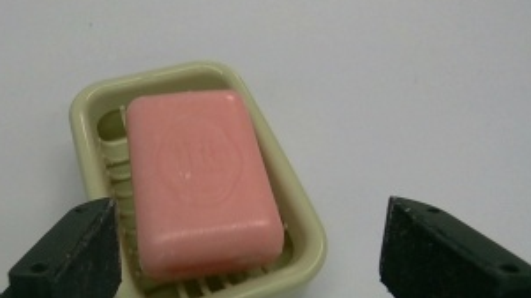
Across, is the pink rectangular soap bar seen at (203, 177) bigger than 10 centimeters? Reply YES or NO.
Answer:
NO.
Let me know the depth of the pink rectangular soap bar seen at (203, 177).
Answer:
Somewhere near 14.0 centimeters.
